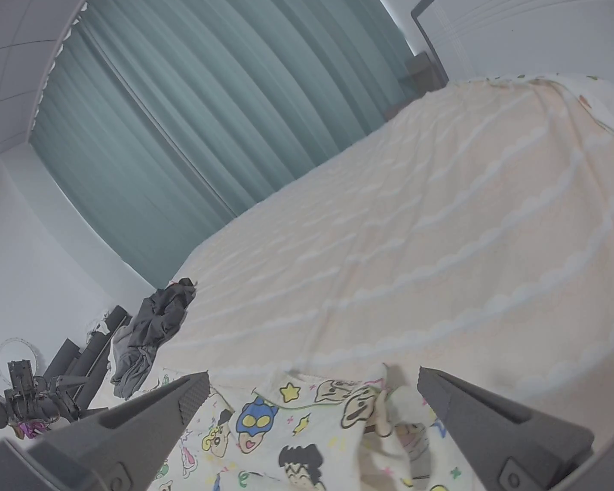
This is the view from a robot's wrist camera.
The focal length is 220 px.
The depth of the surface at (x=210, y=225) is 187 cm.
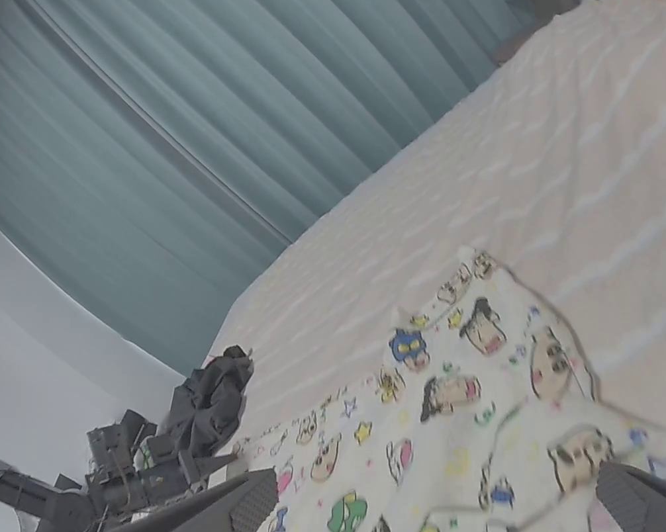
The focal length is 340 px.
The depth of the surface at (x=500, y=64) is 124 cm.
